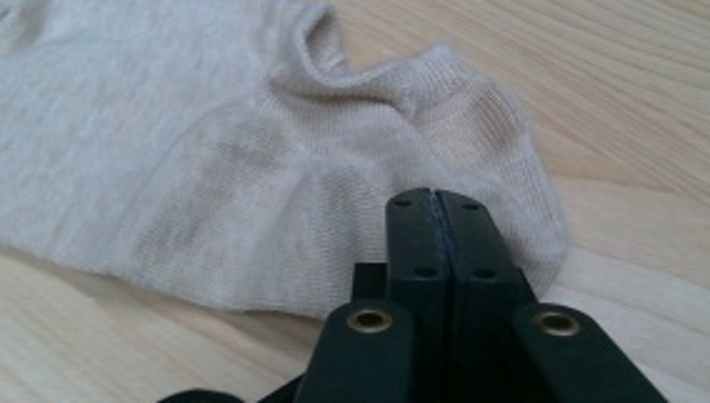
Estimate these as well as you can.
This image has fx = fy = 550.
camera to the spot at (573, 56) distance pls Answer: Its depth is about 14.8cm.
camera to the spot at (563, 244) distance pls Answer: Its depth is about 10.7cm.
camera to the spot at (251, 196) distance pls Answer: Its depth is about 10.4cm.
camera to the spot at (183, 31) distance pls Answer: Its depth is about 13.7cm.
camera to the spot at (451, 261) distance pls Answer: Its depth is about 8.0cm.
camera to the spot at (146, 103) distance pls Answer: Its depth is about 12.0cm.
